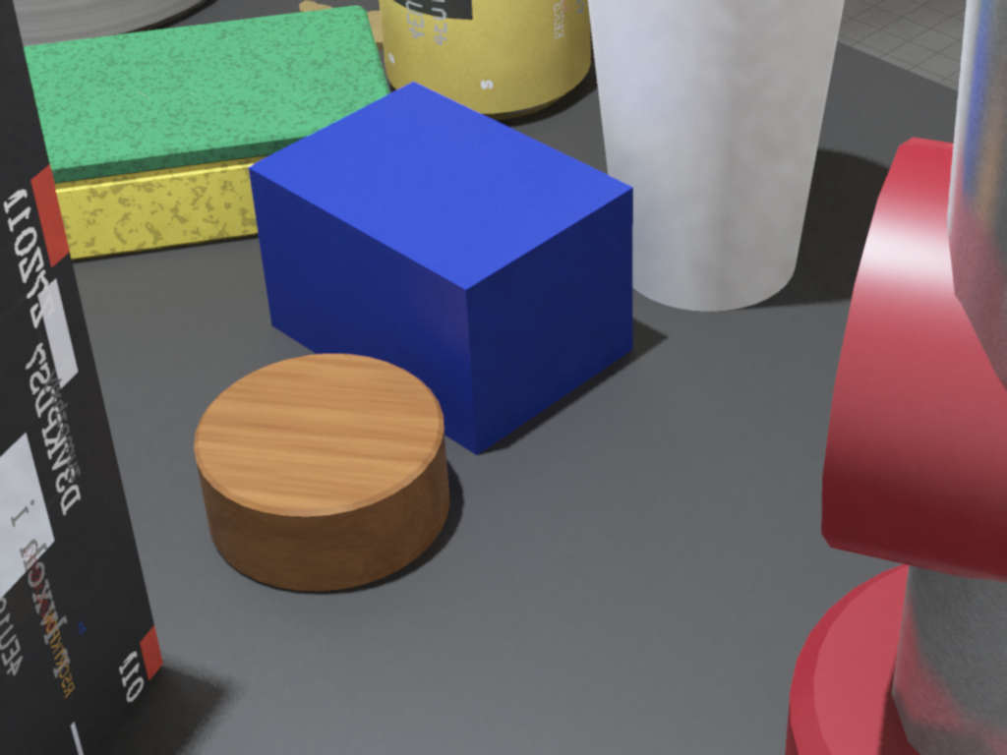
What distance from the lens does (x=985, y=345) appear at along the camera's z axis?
256 mm

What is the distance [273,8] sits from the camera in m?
0.621

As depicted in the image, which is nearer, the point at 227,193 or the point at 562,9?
the point at 227,193

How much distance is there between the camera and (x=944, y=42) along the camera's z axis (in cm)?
194.4

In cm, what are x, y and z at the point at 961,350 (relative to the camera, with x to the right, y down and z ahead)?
(6.4, -0.4, 25.8)

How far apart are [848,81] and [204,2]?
21.7cm

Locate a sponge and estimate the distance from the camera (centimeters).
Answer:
(190, 120), 50.4 centimeters

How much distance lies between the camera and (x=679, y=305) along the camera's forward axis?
48.0 centimetres

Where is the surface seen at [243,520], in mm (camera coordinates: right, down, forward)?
(-56, 31, 397)

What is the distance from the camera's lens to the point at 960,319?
0.258 m

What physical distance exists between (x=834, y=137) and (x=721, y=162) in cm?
10.8

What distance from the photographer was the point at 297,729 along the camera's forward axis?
0.375 metres

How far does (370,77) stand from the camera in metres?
0.518

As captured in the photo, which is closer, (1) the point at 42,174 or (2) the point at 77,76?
(1) the point at 42,174

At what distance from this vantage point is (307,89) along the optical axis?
0.514m

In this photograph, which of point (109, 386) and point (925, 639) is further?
point (109, 386)

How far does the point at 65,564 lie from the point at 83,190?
0.173 metres

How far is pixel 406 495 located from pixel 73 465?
8.2cm
